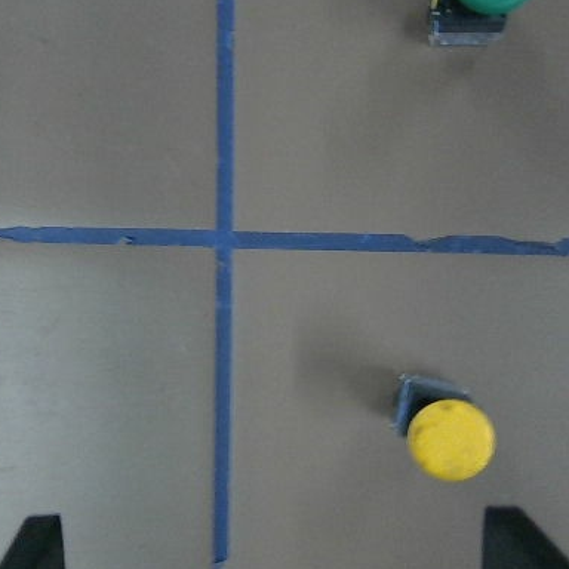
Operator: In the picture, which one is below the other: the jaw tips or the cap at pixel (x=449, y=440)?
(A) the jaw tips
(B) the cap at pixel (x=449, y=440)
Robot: A
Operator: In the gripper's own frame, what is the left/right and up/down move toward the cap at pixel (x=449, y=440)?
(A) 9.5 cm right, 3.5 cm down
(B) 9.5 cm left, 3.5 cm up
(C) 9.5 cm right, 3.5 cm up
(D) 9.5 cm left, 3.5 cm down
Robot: A
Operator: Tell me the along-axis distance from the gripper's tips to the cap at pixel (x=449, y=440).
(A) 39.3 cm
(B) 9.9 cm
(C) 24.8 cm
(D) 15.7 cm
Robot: D
